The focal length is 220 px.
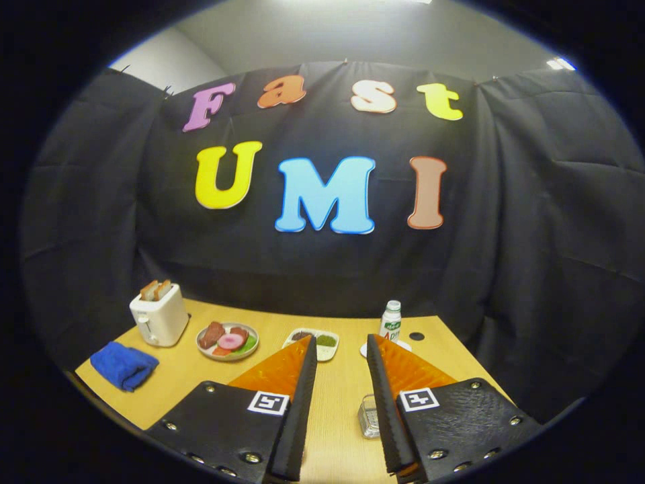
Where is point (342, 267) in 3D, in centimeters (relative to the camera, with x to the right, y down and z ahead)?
(7.4, 10.8, 79.8)

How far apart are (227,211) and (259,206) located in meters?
0.140

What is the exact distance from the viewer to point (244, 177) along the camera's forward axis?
0.799 meters

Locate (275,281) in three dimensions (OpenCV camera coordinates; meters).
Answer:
(-0.185, 0.172, 0.824)

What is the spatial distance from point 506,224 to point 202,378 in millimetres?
1178

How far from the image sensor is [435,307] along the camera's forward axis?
0.780 meters

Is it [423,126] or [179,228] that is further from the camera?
[179,228]

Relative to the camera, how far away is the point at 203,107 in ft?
2.607

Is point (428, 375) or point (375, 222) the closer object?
point (428, 375)

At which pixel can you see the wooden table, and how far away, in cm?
(189,383), 34.1 cm

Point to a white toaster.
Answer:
(158, 314)

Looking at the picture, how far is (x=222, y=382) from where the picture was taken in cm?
37.8

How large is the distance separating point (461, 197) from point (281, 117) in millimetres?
823

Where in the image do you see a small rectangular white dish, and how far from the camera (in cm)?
(326, 344), 58.6 cm

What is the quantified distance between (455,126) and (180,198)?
1273 mm

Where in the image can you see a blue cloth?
[123,365]

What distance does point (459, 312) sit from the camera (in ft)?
2.455

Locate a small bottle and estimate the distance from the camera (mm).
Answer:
[390, 321], 521 mm

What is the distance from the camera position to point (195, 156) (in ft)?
2.666

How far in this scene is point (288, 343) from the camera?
0.585m

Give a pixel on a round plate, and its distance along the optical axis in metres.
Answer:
[228, 342], 0.520 metres

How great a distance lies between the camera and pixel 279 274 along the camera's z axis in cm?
82.1
